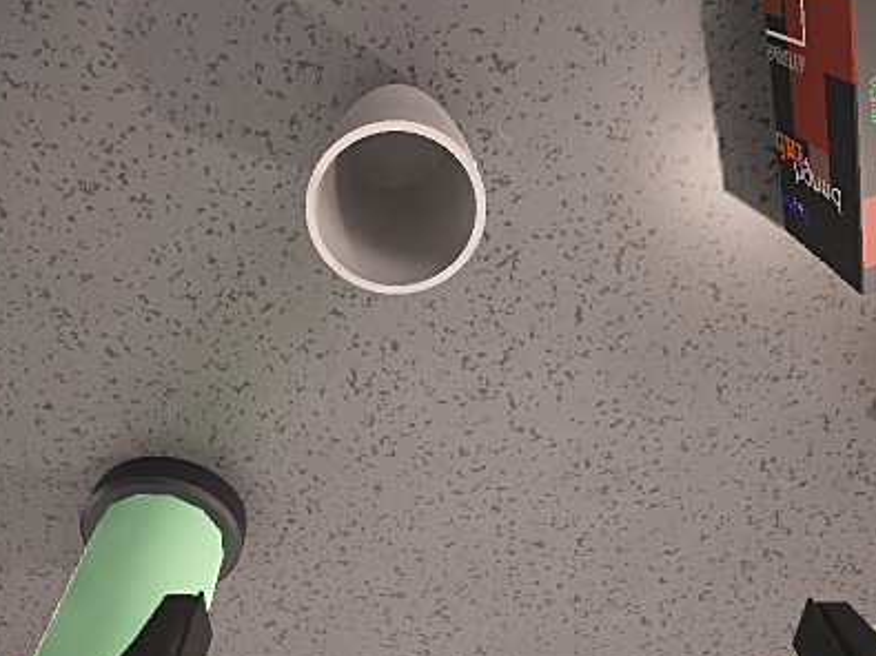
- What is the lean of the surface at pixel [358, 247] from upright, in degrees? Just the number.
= 2
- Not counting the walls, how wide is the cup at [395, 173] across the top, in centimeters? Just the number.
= 5.3
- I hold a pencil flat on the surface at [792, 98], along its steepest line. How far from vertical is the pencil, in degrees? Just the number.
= 0
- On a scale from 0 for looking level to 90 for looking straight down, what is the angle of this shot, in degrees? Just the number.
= 61
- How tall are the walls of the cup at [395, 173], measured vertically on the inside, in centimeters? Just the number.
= 8.5
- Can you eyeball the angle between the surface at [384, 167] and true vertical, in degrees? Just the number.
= 90
